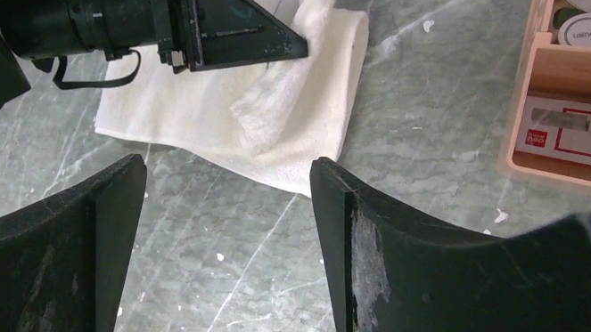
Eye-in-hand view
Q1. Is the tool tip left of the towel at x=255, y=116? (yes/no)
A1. Yes.

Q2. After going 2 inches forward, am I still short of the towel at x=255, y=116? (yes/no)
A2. Yes.

